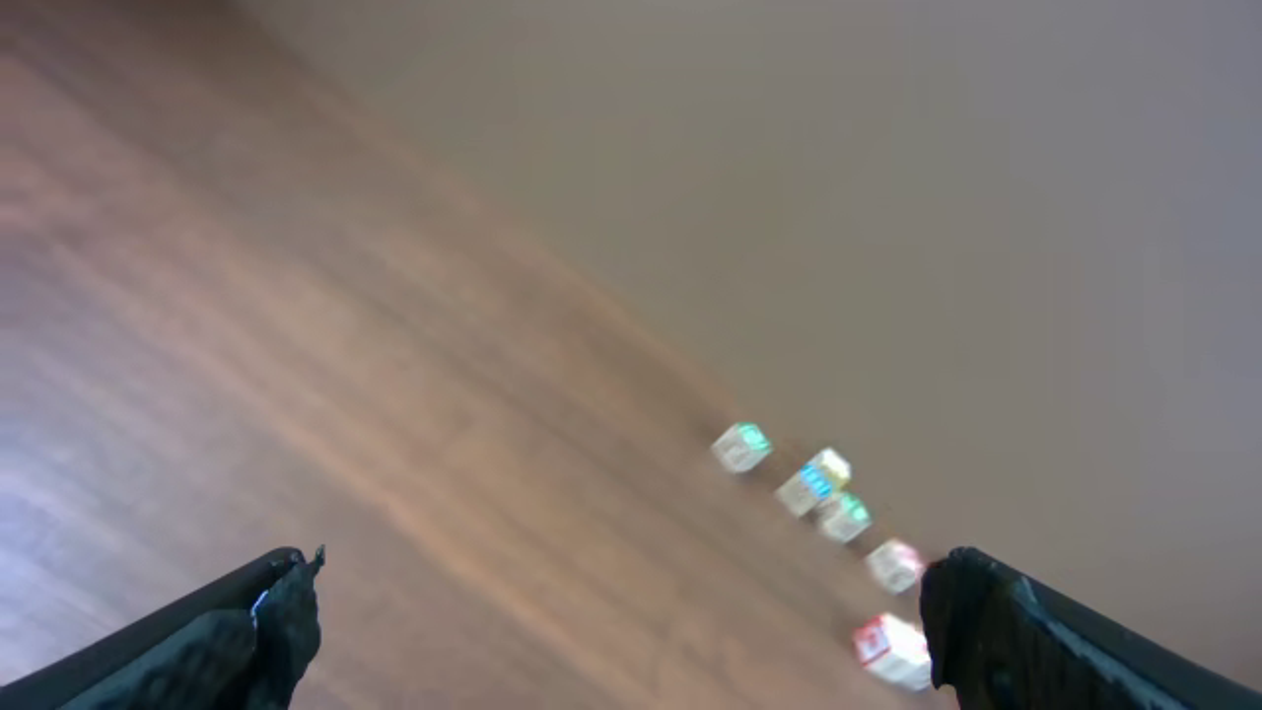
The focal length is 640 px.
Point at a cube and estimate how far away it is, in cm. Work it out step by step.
Position in the image: (742, 446)
Endpoints: (724, 465), (759, 431)
Span in pixels = sqrt((759 - 724)^2 + (465 - 431)^2) = 49 px
Physical span ≈ 4.1 cm
Distance from the camera = focal length * physical span / span in pixels = 640 * 4.1 / 49 = 53.6 cm
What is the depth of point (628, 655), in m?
0.325
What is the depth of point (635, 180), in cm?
58.4
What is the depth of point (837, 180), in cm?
54.6
